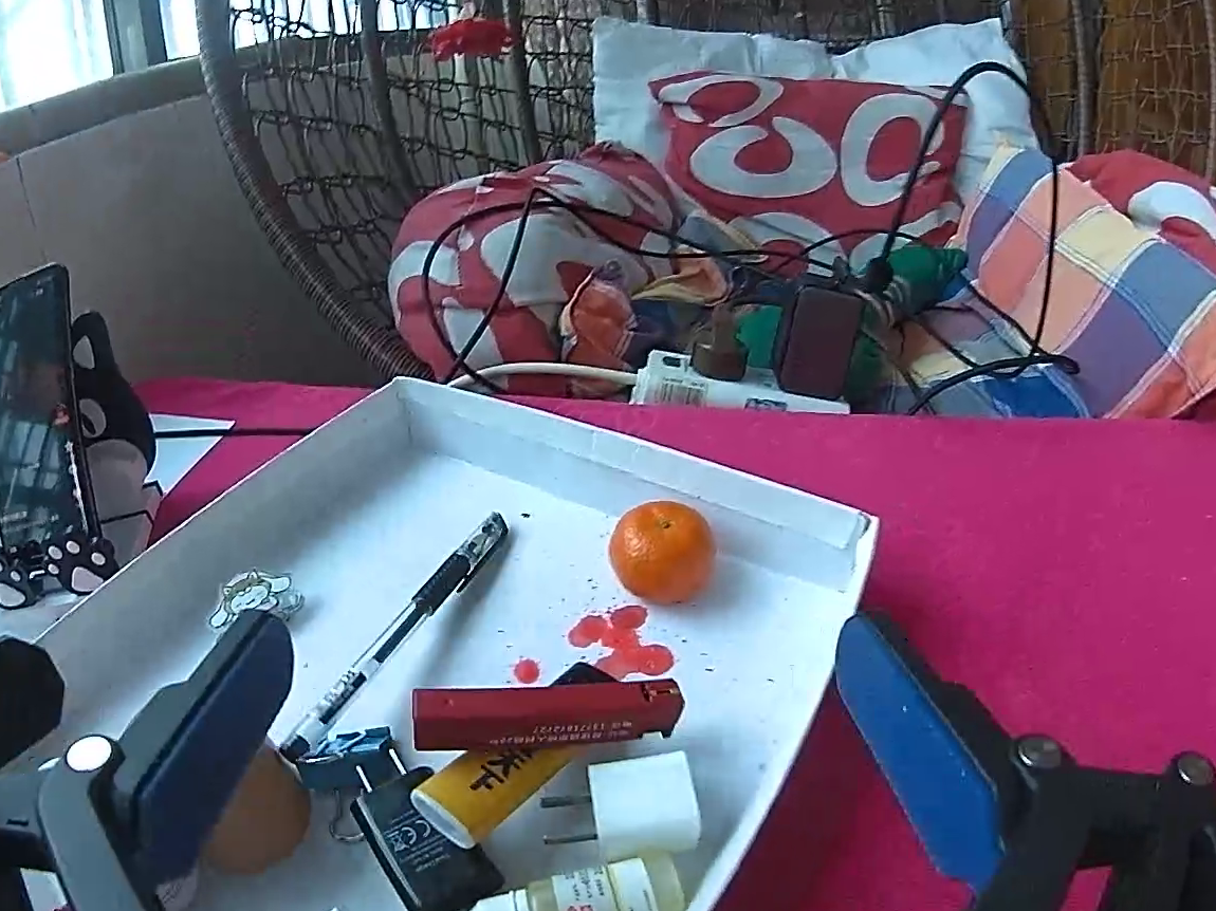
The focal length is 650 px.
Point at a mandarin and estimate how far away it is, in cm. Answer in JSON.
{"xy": [663, 552], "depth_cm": 23.4}
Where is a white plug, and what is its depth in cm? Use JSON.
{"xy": [642, 803], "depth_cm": 15.5}
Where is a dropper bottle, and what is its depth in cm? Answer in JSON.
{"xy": [582, 898], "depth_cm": 13.7}
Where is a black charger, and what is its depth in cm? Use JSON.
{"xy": [423, 856], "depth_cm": 15.0}
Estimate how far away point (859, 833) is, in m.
0.155
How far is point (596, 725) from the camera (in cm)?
17.2
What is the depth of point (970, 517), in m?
0.255
